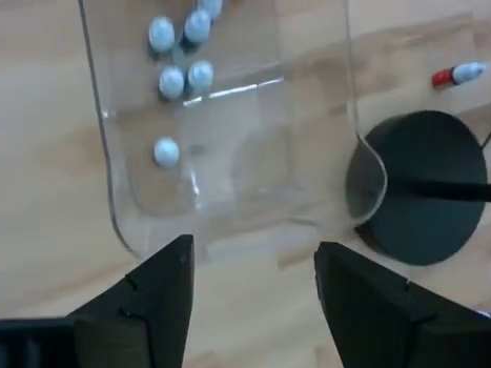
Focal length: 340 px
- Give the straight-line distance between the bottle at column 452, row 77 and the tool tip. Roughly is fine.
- 33 centimetres.
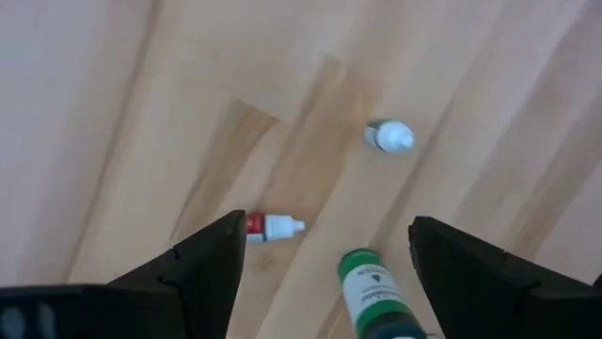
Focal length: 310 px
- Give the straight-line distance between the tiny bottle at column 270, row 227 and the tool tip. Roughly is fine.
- 9 centimetres.
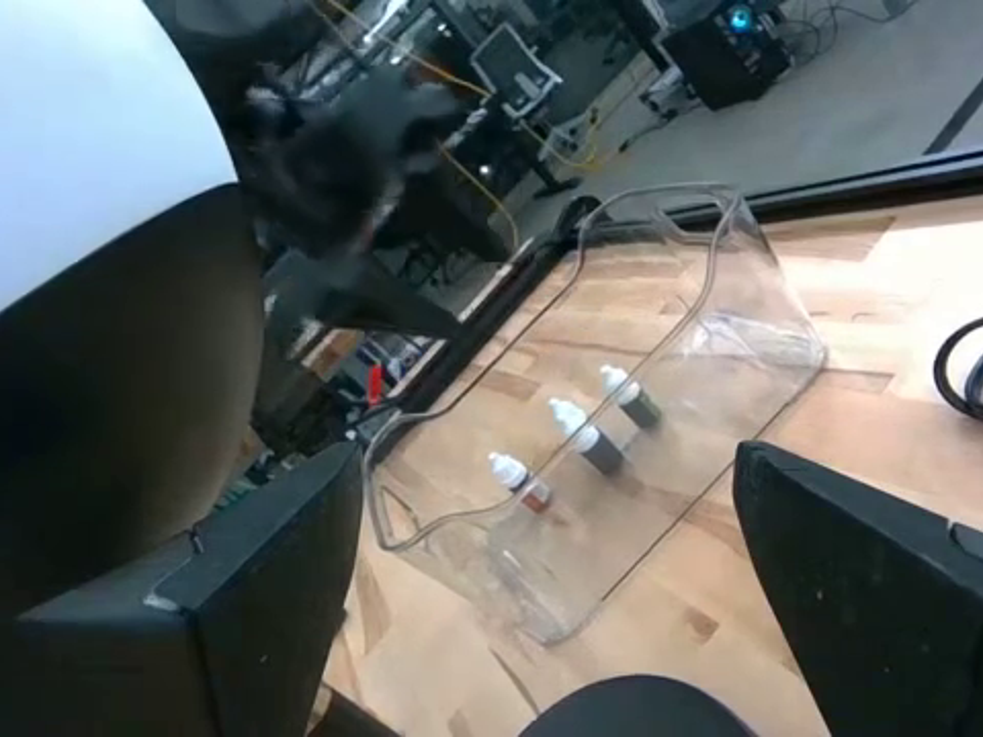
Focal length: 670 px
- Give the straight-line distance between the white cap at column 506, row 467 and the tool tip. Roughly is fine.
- 34 centimetres.
